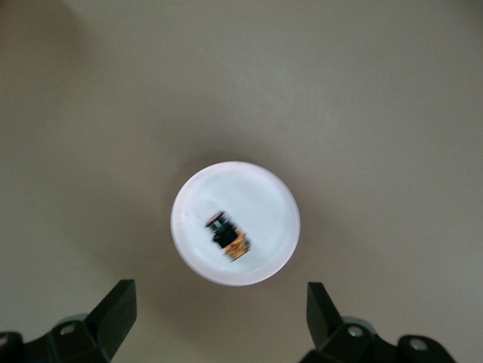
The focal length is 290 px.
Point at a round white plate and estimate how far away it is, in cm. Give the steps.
Location: (257, 202)
Opposite edges: (171, 223), (299, 223)
Size in pixels = 299 - 171 = 128 px
True size ~ 18.7 cm
Distance = focal length * true size / size in pixels = 290 * 18.7 / 128 = 42.4 cm
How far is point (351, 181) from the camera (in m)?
0.411
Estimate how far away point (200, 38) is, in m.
0.400
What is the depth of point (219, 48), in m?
0.399
